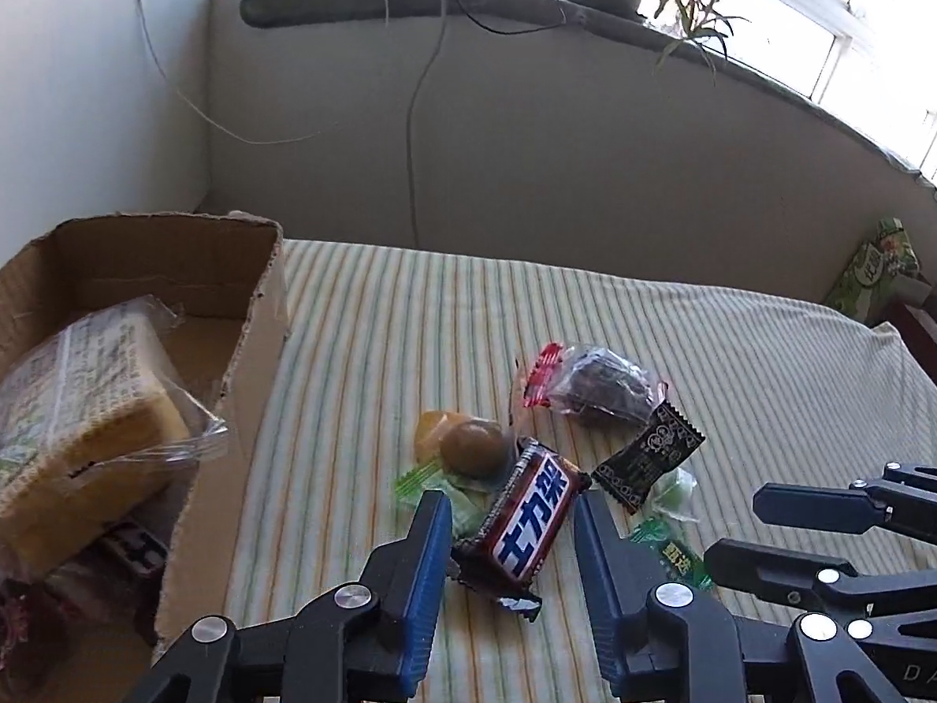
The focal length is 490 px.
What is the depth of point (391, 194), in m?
0.61
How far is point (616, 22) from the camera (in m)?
0.48
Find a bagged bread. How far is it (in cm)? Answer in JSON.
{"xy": [109, 422], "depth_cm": 9.8}
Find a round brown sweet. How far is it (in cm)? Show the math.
Pixel: (472, 448)
Edge pixels: (439, 449), (510, 449)
Span in the image = 510 - 439 = 71 px
Actual span ≈ 3.0 cm
Distance from the camera = focal length × actual span / span in the image = 490 × 3.0 / 71 = 20.7 cm
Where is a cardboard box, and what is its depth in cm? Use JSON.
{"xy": [217, 269], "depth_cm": 21.4}
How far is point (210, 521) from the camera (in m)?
0.12
